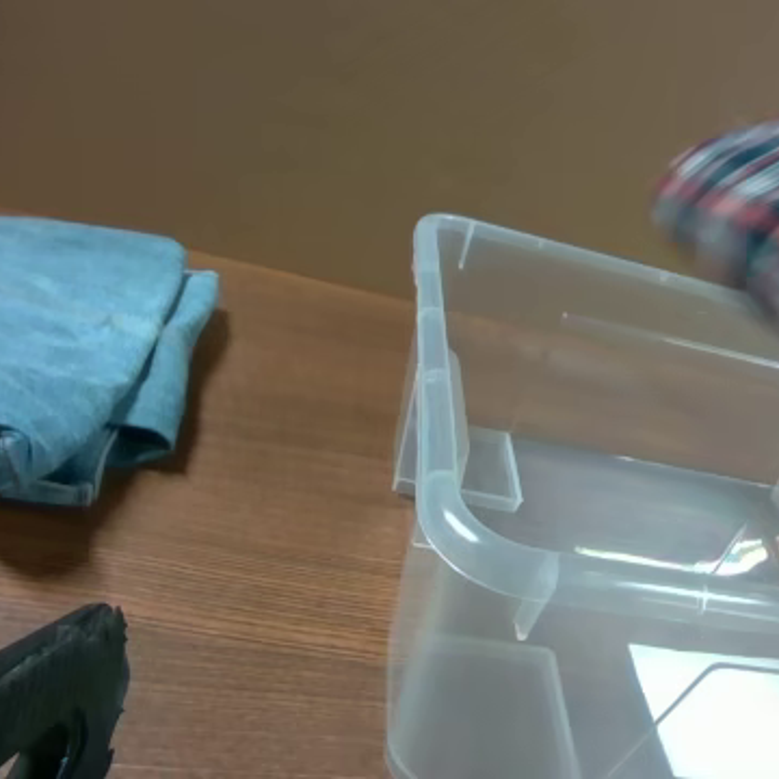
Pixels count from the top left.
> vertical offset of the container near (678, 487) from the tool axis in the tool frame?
down by 197 millimetres
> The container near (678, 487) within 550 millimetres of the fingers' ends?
yes
